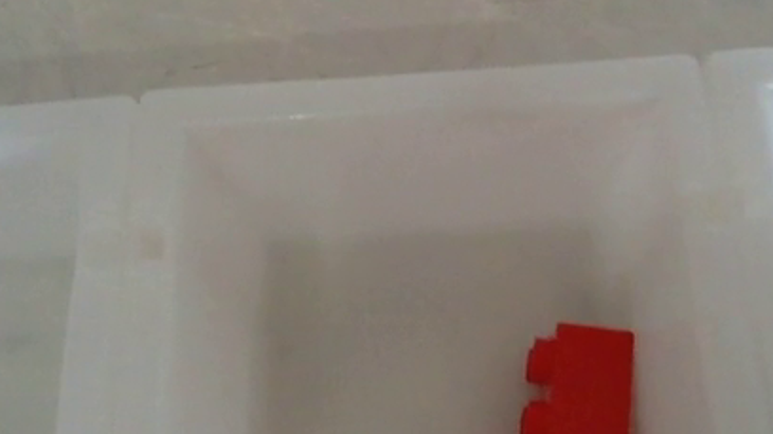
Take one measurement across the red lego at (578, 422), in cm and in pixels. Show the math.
Actual size ≈ 2.7 cm
Endpoints: (521, 417), (628, 428)
Size in the image = √((628 - 521)² + (428 - 417)²) = 108 px
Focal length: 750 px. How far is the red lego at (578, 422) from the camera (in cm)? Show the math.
Depth = focal length × actual size / size in the image = 750 × 2.7 / 108 = 18.8 cm
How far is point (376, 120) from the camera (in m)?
0.16
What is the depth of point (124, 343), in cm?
14.2
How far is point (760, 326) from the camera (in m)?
0.14
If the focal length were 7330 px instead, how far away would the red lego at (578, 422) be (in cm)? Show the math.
Depth = focal length × actual size / size in the image = 7330 × 2.7 / 108 = 183.2 cm
